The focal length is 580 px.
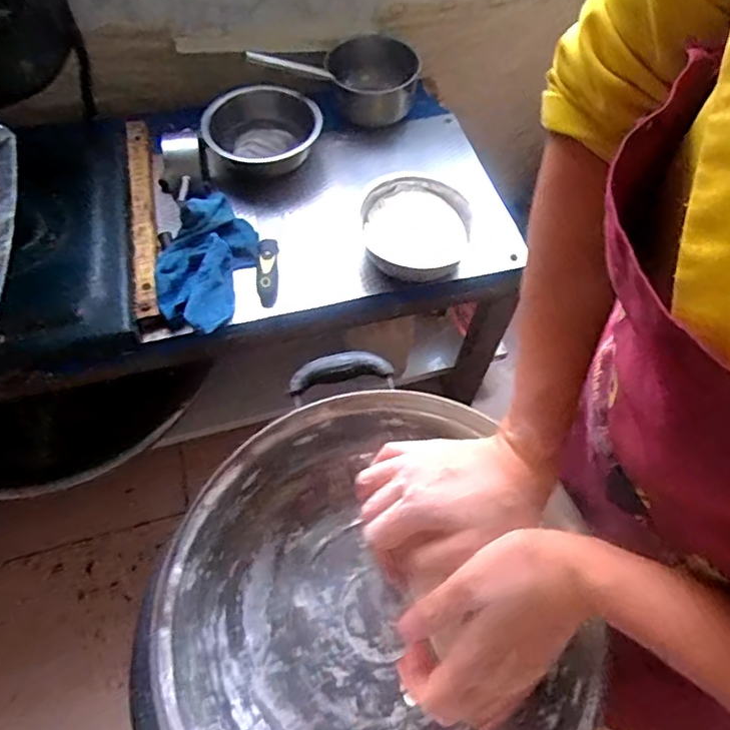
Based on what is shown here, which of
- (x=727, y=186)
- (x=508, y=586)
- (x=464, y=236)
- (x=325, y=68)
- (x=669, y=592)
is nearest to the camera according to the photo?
(x=727, y=186)

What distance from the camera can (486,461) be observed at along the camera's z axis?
1.188 feet

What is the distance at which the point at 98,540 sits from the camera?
3.820 ft

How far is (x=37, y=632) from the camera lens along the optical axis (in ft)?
3.593

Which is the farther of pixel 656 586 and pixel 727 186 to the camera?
pixel 656 586

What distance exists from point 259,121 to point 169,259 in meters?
0.317

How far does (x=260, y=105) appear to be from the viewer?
94.8 centimetres

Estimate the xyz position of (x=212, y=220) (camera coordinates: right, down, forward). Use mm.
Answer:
(-218, -211, 842)

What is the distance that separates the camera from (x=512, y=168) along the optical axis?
140.7cm

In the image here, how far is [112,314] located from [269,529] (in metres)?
0.438

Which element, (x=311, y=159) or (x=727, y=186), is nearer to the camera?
(x=727, y=186)

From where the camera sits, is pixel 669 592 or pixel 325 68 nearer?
pixel 669 592

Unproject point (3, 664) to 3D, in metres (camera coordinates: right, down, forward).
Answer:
(-0.591, 0.487, 1.072)

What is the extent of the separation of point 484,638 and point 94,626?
1.006 m

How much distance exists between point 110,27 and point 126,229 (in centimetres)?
32.5

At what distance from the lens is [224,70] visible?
98.9 centimetres

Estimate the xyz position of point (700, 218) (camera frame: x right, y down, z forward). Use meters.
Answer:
(0.104, -0.045, 0.167)

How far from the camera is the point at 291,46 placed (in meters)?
1.003

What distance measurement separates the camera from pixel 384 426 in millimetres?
470

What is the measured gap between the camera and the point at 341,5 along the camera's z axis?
0.978m

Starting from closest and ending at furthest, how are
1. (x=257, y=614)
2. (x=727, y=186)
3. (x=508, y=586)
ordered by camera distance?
(x=727, y=186)
(x=508, y=586)
(x=257, y=614)

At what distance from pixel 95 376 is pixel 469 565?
0.627m

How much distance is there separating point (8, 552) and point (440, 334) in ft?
2.947
